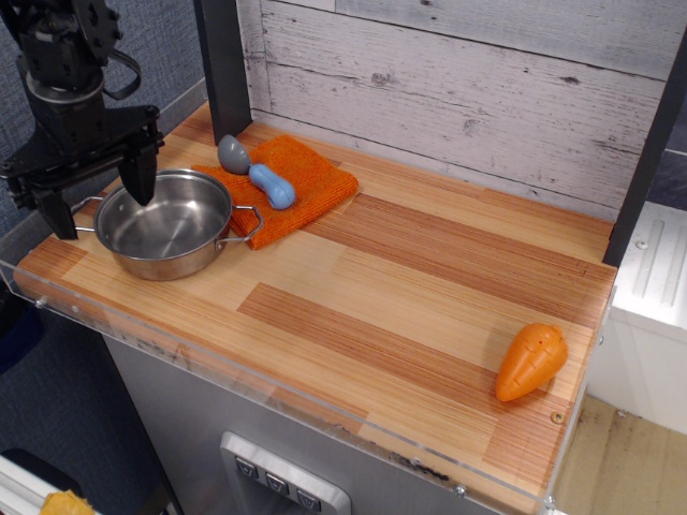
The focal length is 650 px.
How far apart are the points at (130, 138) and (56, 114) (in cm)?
6.4
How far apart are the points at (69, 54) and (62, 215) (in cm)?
11.0
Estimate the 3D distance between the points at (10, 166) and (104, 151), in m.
0.06
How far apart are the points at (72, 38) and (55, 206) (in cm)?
11.1
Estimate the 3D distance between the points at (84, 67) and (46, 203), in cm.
9.0
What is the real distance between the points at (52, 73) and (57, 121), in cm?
3.0
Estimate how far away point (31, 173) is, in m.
0.38
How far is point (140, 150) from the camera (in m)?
0.42
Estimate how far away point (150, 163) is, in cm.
43.2
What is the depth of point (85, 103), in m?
0.37
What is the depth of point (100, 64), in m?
0.36
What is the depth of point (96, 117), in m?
0.38
